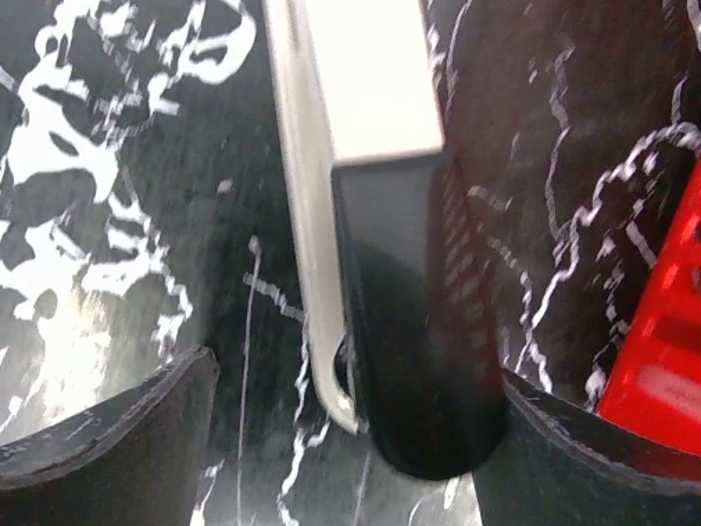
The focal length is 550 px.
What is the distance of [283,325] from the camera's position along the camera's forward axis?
6.08 inches

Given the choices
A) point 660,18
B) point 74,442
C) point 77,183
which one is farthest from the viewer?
point 660,18

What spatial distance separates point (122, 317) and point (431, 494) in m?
0.10

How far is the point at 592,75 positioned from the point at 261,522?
0.17m

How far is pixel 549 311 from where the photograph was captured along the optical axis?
166mm

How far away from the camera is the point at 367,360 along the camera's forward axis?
104 mm

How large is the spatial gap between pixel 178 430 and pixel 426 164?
71 mm

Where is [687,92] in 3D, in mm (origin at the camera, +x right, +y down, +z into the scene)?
(104, -52, 170)

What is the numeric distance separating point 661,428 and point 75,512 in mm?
129

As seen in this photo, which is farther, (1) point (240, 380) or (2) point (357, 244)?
(1) point (240, 380)

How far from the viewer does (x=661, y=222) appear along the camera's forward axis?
0.559 feet

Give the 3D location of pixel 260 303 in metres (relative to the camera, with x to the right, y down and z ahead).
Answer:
(-0.026, 0.011, 0.153)

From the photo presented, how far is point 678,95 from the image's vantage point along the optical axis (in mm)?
169

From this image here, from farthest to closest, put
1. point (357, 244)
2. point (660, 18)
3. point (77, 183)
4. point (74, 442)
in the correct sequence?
point (660, 18) → point (77, 183) → point (357, 244) → point (74, 442)

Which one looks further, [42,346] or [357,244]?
[42,346]

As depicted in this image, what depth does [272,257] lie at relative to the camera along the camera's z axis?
153 millimetres

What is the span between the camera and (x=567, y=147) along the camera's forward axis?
6.49 inches

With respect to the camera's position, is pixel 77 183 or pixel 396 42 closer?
pixel 396 42

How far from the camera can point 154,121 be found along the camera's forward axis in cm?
14.7

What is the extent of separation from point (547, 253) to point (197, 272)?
0.339 ft

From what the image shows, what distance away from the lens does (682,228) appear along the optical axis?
0.15 meters

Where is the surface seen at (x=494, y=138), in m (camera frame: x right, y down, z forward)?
(0.042, -0.036, 0.162)
